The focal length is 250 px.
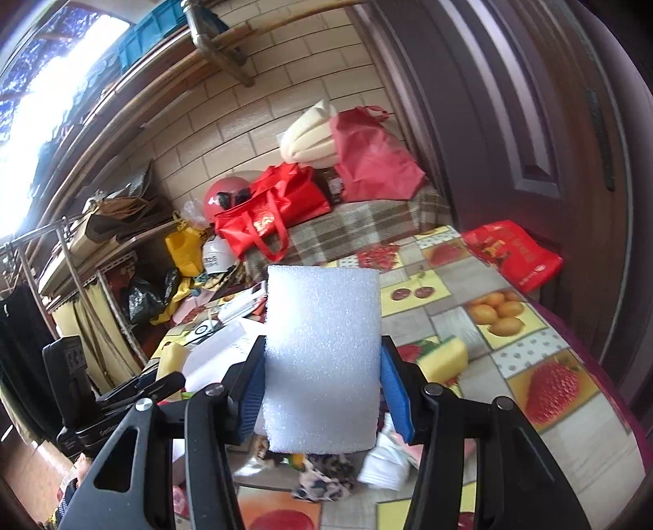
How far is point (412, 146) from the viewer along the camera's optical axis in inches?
32.00

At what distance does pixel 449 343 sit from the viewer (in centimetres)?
25.4

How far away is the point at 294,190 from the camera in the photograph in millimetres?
782

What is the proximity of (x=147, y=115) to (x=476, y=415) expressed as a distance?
1491mm

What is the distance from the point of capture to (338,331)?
107 mm

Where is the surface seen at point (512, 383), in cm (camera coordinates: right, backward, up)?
(20.7, -20.0, -11.8)

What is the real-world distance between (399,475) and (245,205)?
845 millimetres

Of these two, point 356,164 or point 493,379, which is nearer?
point 493,379

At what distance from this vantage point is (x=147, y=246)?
1156 mm

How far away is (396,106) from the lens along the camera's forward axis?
767mm

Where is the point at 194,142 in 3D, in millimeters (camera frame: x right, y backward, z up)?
(-648, -1012, 672)

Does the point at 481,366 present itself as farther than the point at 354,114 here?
No

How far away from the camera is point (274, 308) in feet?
0.357

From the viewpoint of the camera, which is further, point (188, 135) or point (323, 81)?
point (188, 135)

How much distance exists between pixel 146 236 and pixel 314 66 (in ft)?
3.505

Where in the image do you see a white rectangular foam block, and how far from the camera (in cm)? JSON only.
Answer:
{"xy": [323, 359], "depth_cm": 10.4}

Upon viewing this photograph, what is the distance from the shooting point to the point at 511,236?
0.593 metres

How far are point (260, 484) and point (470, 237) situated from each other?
2.681 feet
